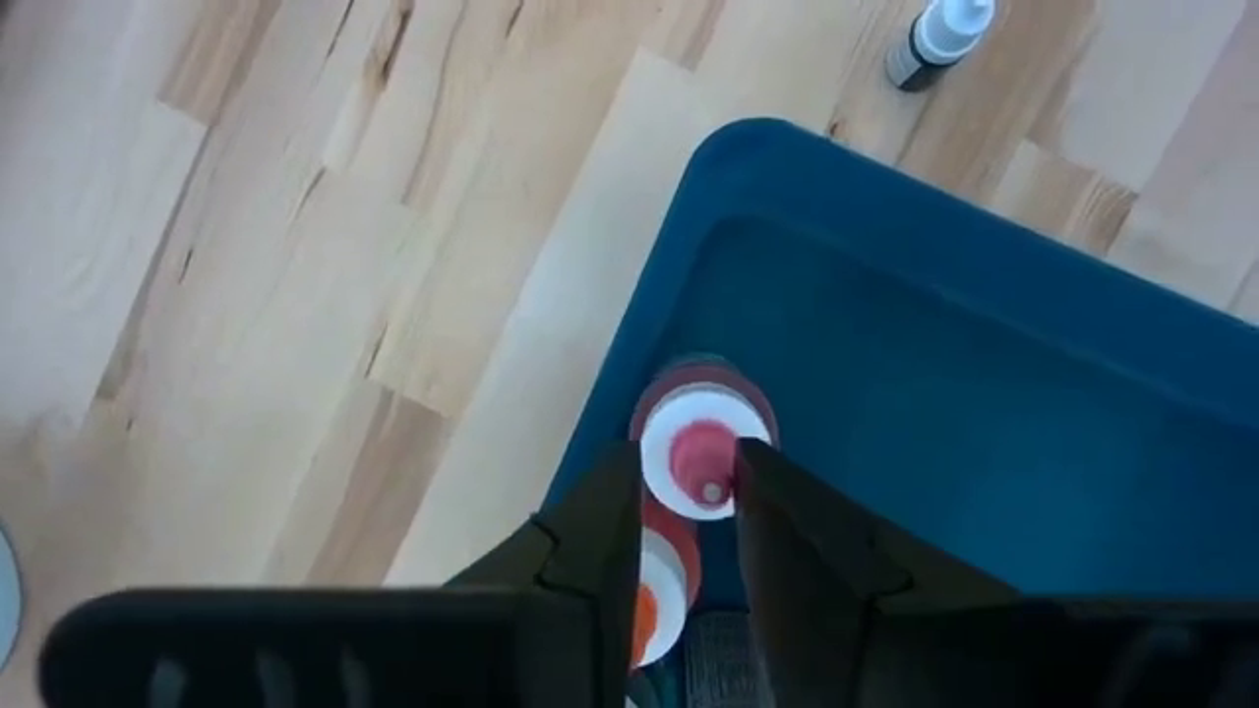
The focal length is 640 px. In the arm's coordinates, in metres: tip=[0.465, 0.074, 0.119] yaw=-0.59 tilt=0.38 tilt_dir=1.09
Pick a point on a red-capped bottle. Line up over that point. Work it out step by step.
Red-capped bottle: pixel (703, 457)
Going straight down, the gripper lands at: (690, 462)
Gap right in the image ≈ 0.002 m
Gap up in the image ≈ 0.000 m
Image right, in the arm's axes = (cos(yaw), sin(yaw)) = (cos(-0.59), sin(-0.59)) = (0.831, -0.556)
Image up, in the arm's axes = (-sin(yaw), cos(yaw)) = (0.556, 0.831)
Move = gap right * image right + gap up * image up = 0.002 * (0.831, -0.556) + 0.000 * (0.556, 0.831) = (0.002, -0.001) m
Goal = tip + move = (0.465, 0.074) + (0.002, -0.001) = (0.467, 0.073) m
Length of the move = sqrt(0.002^2 + (-0.001)^2) = 0.002 m
Lined up before the move (within 0.02 m)? 0.002 < 0.02, so yes
